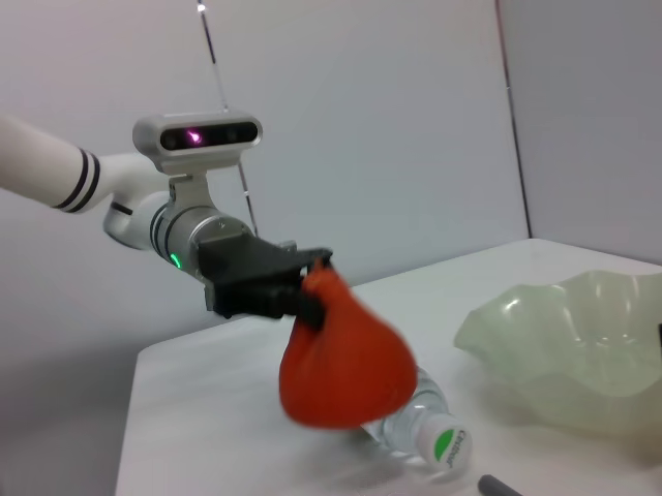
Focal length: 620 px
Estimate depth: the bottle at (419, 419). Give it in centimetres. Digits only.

40.8

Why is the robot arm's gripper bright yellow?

It isn't yellow; the gripper is black.

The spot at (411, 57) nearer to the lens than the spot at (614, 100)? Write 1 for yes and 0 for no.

0

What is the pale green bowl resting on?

The pale green bowl is on a white table.

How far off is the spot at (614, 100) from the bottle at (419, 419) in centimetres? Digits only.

49.4

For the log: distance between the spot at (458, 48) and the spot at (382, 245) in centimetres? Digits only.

29.9

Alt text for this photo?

Robot arm gripping a red object above a table

